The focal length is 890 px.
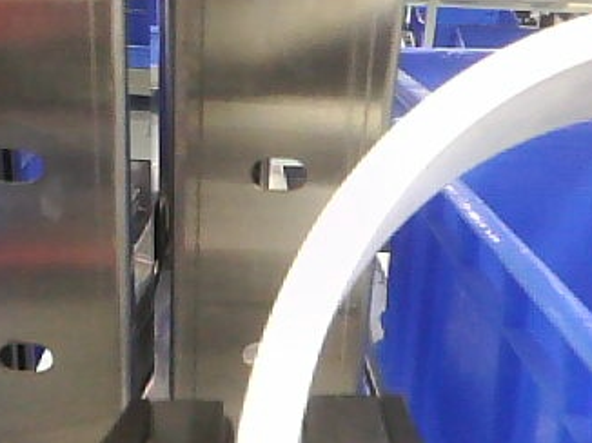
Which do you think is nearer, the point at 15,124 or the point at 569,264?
the point at 15,124

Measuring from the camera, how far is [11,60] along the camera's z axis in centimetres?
17.9

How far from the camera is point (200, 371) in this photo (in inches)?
8.66

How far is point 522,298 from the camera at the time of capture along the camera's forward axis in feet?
1.011

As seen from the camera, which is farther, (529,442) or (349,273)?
(529,442)

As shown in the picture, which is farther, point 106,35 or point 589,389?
point 589,389

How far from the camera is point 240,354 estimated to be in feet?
0.725

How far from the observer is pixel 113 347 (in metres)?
0.210

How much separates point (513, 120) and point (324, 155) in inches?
3.29

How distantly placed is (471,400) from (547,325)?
0.339 feet

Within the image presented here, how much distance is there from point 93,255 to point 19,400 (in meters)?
0.044

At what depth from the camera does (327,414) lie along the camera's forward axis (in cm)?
10.2

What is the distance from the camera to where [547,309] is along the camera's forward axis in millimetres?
274

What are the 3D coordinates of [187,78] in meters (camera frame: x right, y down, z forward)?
(-0.023, -0.030, 0.189)

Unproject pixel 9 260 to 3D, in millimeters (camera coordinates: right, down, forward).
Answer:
(-64, 9, 198)

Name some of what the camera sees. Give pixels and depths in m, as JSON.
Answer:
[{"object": "blue bin", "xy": [560, 349], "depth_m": 0.272}, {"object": "white PVC pipe", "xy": [325, 260], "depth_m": 0.114}]

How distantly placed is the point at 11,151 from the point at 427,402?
0.321 meters

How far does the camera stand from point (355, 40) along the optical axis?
189 mm
